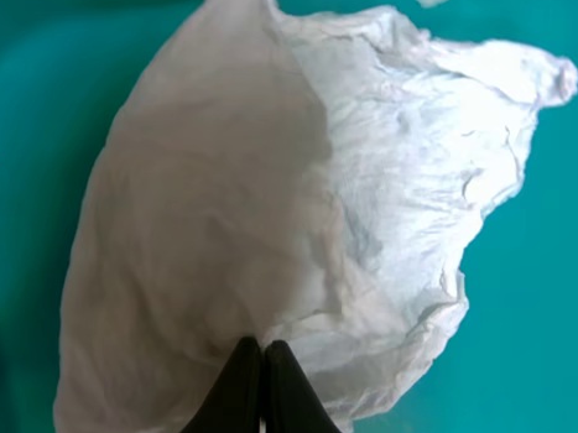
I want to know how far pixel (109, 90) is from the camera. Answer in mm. About 91 mm.
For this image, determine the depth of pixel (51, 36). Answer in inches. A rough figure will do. 3 in, roughly.
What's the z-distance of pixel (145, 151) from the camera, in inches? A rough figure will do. The camera is 4 in from pixel (145, 151).
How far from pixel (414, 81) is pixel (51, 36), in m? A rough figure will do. The distance is about 0.08 m.
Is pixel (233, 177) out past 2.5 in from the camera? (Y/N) Y
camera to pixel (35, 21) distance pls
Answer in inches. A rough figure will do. The depth is 3 in.
